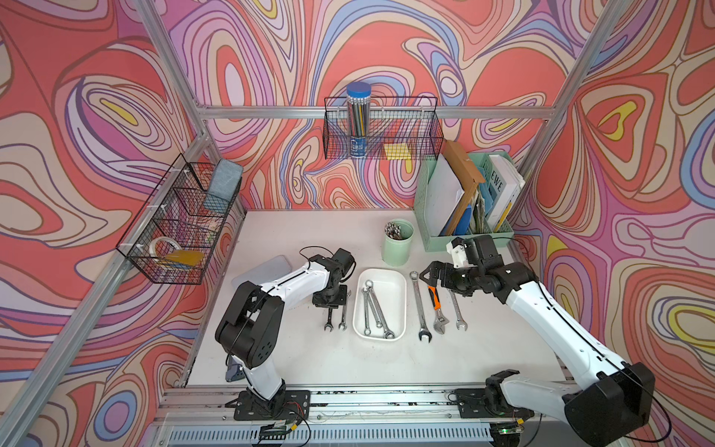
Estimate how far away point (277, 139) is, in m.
1.008
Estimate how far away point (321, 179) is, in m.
1.145
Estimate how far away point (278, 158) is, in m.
1.071
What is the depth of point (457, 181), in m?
0.910
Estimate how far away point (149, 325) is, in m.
0.727
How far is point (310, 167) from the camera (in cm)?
110.3
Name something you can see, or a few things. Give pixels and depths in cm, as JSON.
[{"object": "large silver combination wrench", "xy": [424, 332], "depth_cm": 87.5}, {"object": "white paper folder", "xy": [445, 183], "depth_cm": 97.4}, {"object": "drill bits in cup", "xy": [394, 231], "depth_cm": 92.1}, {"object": "green cup", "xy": [396, 251], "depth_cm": 98.4}, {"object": "blue lid pencil tube", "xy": [358, 127], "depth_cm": 79.4}, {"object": "clear tape roll", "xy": [153, 252], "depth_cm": 66.6}]
